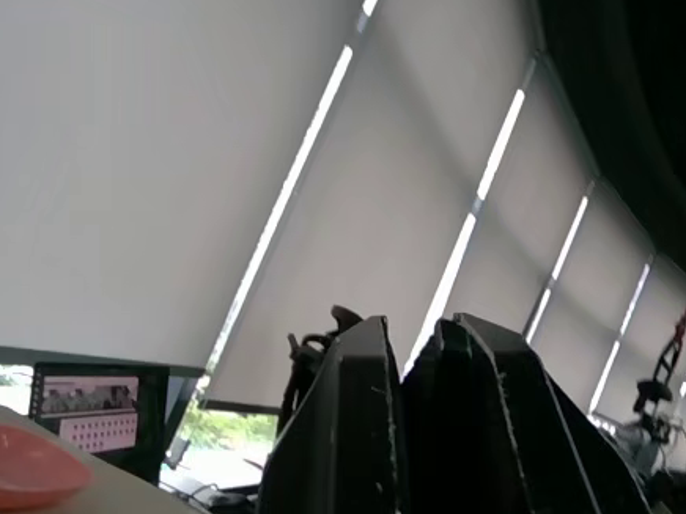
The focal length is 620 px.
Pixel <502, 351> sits 7.4 cm from the camera.
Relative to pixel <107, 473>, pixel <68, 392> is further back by 17.8 cm.
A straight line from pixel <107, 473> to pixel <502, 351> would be 81.5 cm long.
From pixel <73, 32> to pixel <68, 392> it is 52.3 cm.
